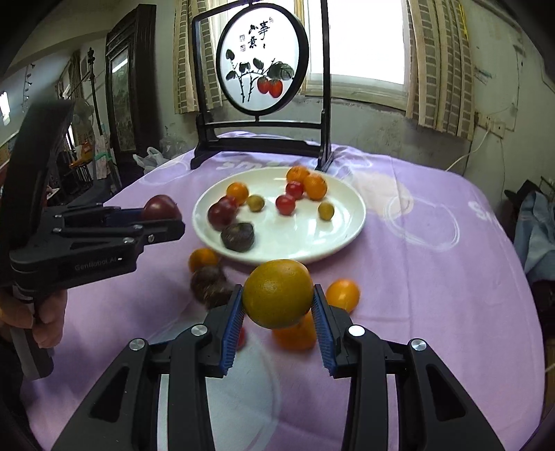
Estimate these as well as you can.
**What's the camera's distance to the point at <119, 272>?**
About 9.1 centimetres

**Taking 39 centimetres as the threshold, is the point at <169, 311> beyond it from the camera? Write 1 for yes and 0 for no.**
0

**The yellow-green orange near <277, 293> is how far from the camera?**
About 10.2 centimetres

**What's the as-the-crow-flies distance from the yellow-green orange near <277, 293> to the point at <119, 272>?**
About 8.7 centimetres

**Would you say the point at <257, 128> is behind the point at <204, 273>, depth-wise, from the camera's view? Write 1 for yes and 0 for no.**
1

